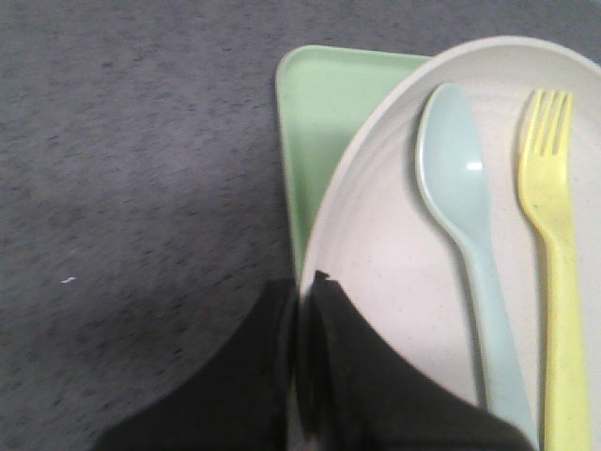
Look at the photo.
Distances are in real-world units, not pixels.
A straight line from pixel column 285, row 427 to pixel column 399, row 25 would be 39.0 cm long.
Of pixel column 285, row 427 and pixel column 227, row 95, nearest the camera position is pixel column 285, row 427.
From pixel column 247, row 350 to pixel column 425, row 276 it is 9.9 cm.
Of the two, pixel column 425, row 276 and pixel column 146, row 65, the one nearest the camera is pixel column 425, row 276.
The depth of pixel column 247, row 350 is 8.3 cm.
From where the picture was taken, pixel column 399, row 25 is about 40.2 cm away.
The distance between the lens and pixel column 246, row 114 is 31.9 cm.
